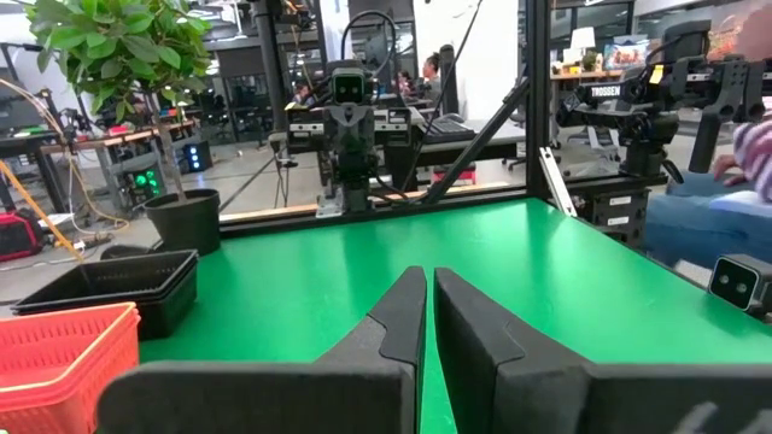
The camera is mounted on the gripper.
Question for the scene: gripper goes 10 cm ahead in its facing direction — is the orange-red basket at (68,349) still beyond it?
Yes
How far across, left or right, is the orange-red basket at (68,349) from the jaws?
Left by 324 mm
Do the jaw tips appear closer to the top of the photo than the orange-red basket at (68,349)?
Yes
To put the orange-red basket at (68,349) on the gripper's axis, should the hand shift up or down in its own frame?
Down
